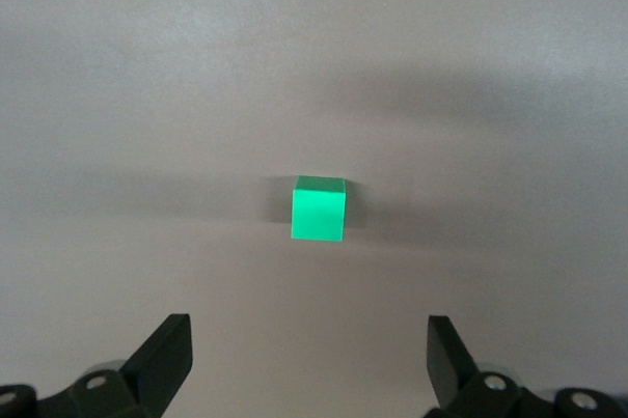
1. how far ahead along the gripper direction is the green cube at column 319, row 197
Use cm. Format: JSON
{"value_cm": 10.1}
